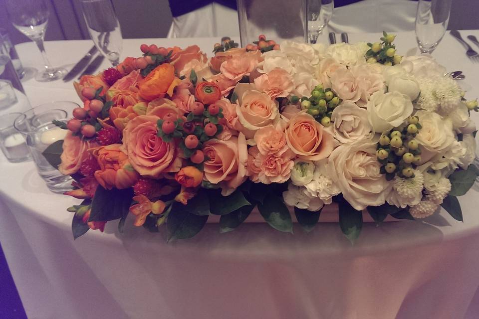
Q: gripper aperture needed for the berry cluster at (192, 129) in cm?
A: 6.1
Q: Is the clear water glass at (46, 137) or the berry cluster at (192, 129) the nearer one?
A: berry cluster
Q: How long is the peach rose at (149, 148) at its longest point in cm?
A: 6.2
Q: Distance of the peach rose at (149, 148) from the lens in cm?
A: 55.2
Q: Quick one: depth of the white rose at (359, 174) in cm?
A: 53.5
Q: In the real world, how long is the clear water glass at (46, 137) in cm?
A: 10.8
